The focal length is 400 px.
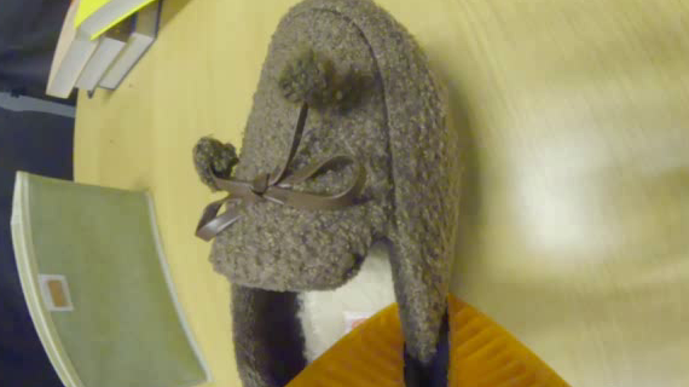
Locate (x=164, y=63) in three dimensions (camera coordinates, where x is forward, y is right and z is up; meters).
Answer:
(0.477, -0.254, 0.190)

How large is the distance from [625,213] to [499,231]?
0.071 m

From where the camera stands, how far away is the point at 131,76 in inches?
22.05

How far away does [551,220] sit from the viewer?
19.1cm

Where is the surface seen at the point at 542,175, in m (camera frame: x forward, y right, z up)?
(0.196, 0.106, 0.009)

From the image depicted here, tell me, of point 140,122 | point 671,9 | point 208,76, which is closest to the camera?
point 671,9

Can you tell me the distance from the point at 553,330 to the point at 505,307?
0.032 m

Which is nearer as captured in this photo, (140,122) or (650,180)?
(650,180)

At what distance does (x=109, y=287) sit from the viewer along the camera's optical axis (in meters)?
0.358

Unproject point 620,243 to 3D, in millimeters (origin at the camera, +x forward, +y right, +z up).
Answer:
(168, 139, -34)

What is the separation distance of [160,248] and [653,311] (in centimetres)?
47.2

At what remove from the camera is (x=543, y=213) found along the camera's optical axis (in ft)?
0.639

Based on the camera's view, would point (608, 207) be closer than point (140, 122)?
Yes

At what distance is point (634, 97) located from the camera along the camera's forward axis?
0.164m

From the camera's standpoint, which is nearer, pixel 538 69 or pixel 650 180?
pixel 650 180

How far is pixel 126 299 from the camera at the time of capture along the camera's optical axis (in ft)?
1.204

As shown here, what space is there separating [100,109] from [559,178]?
77.8 centimetres

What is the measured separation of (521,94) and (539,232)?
0.299 ft

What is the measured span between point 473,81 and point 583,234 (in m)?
0.122

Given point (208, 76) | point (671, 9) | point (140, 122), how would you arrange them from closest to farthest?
point (671, 9) → point (208, 76) → point (140, 122)

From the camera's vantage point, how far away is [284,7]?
0.335 m

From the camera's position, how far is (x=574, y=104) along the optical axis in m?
0.185

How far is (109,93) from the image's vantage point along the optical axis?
2.080 ft
